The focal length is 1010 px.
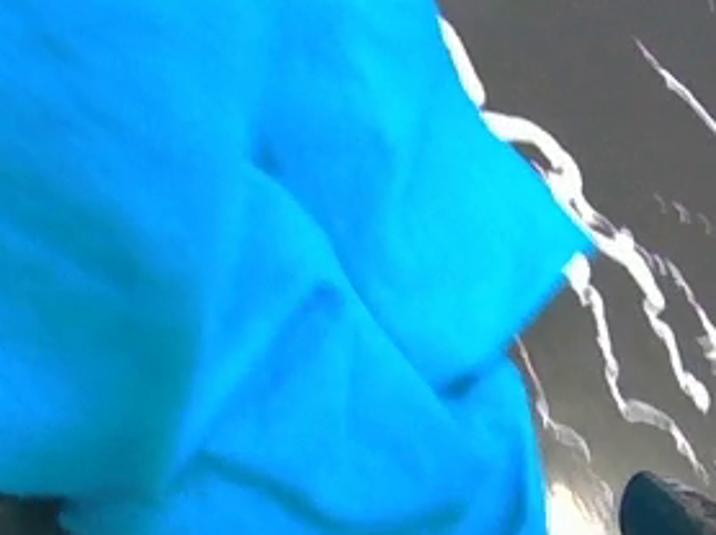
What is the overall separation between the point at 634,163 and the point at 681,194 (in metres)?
0.013

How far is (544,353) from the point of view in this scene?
8.35 inches

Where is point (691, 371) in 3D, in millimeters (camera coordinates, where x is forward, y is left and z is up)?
(217, -72, -23)

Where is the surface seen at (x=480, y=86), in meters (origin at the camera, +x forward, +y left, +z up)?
(0.240, -0.028, 0.042)

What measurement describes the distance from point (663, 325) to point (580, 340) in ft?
0.067

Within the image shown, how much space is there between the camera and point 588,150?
0.783 ft

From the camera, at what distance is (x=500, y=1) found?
25.3 cm

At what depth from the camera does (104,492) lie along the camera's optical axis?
4.96 inches

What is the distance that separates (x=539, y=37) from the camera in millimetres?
251

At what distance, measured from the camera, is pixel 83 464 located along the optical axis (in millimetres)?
120

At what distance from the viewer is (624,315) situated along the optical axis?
22.0 cm

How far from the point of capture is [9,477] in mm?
122

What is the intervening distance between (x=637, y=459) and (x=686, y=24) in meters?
0.118

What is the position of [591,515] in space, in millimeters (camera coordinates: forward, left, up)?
(121, -29, -30)

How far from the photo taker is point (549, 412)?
0.207 m
